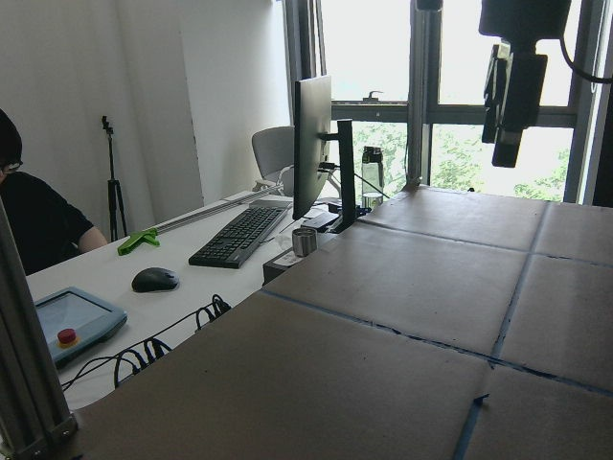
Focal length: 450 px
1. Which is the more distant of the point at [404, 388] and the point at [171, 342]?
The point at [171, 342].
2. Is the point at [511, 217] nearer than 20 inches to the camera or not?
No.
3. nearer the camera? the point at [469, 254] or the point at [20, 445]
The point at [20, 445].
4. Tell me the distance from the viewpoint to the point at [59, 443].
19.0 inches.
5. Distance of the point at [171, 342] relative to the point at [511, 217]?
33.7 inches.
